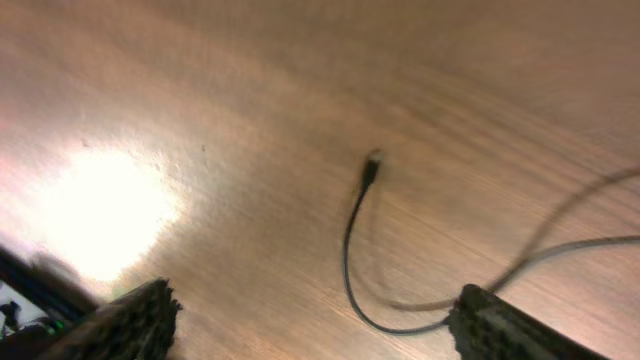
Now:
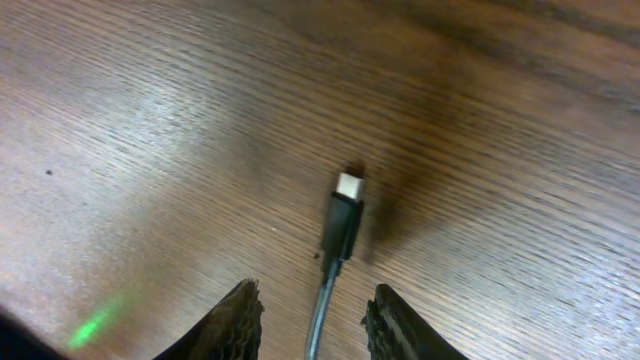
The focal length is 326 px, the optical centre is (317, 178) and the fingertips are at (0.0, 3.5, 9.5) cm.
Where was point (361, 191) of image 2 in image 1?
[381, 158]
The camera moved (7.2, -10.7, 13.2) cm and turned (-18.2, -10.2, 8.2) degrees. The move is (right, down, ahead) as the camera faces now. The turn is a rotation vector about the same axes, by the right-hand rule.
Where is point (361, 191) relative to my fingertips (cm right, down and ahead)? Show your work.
Same point in image 1: (381, 158)
Lens distortion: small
Without the rotation = (381, 158) rotated by (18.2, 10.2, -8.2) degrees = (440, 29)
Shift in y = 29 − 191 = -162 px
Pixels from centre = 29 − 178 = -149 px
Depth = (focal length × move down − pixels from centre × move ahead) ÷ shift = (326 × (-10.7) − (-149) × 13.2) ÷ (-162) = (-3488.2 − (-1966.8)) ÷ (-162) = -1521.4 ÷ (-162) = 9.4 cm
Right of the camera = (x − centre x) × depth ÷ focal length = (361 − 317) × 9.4 ÷ 326 = 1.3 cm
Down from the camera = (y − centre y) × depth ÷ focal length = (191 − 178) × 9.4 ÷ 326 = 0.4 cm
Offset = (right, down, depth) − fingertips = (1.3, 0.4, 9.4) − (0.0, 3.5, 9.5) = (1.3, -3.1, -0.1) cm
Between the fingers? no
